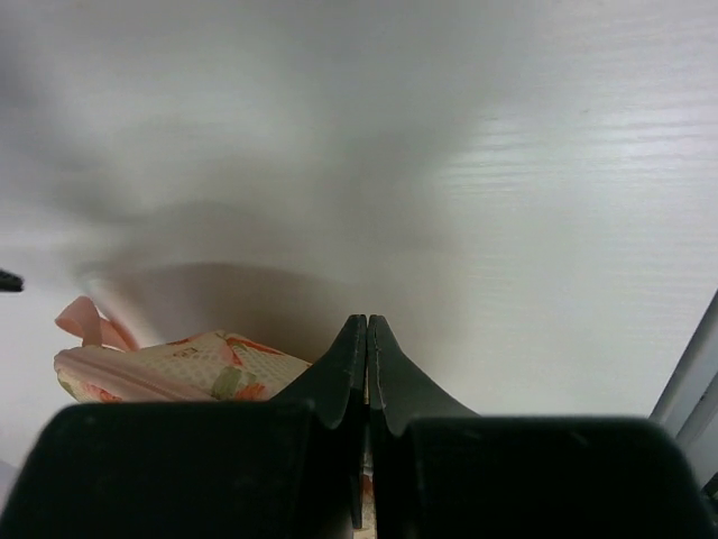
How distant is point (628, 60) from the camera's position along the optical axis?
0.11 m

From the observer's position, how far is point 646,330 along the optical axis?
0.18m

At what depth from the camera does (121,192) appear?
18.2 cm

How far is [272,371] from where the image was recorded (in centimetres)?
17.9

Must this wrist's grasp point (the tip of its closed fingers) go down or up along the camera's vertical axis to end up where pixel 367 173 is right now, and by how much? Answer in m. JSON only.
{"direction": "up", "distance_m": 0.053}

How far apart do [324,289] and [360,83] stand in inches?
3.86

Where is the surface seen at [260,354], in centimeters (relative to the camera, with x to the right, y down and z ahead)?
(-4.5, 3.6, 19.0)

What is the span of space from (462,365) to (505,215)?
0.10 m

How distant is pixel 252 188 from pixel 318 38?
0.06 metres

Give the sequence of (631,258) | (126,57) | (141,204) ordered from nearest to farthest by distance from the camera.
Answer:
(126,57) < (631,258) < (141,204)

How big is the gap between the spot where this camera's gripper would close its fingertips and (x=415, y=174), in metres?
0.05

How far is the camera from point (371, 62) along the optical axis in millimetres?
126

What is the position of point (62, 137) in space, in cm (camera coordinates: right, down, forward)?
(-11.7, -5.1, 16.7)

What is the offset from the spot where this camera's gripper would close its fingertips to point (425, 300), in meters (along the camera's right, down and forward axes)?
(0.026, -0.006, 0.046)

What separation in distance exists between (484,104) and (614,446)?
117 mm

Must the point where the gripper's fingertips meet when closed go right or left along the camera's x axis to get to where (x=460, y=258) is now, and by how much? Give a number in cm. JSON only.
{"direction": "right", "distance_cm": 3.7}

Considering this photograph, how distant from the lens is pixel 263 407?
3.4cm

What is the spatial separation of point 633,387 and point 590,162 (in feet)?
0.44

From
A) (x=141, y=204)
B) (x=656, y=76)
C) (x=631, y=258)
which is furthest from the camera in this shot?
(x=141, y=204)

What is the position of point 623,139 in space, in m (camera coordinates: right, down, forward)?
(0.077, -0.039, 0.128)

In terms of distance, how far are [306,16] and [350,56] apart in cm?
1.6

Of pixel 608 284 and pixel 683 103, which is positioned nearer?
pixel 683 103

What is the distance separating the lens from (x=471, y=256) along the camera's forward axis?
0.565 feet

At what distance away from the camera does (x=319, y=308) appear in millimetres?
214

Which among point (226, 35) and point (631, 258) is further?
point (631, 258)

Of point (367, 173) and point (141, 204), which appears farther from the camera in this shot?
point (141, 204)

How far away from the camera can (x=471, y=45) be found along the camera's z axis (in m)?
0.12
